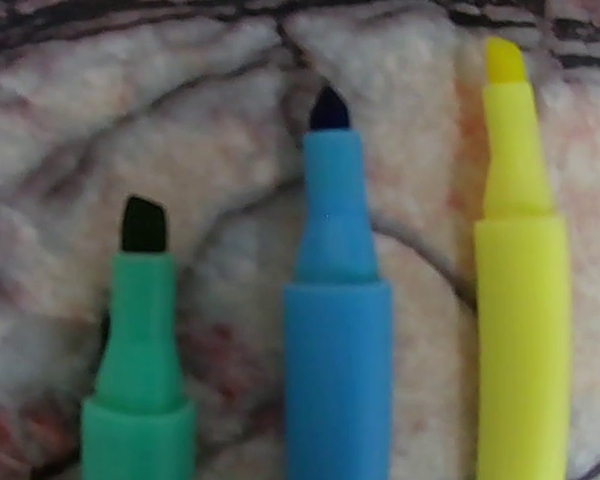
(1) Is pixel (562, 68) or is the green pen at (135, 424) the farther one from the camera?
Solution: Pixel (562, 68)
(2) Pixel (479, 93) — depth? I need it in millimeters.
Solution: Approx. 102 millimeters
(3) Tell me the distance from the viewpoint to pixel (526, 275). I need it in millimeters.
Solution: Approx. 91 millimeters
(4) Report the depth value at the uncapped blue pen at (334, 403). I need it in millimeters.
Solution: Approx. 83 millimeters
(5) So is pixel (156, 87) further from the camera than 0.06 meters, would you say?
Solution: Yes
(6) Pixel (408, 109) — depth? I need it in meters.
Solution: Approx. 0.098 meters
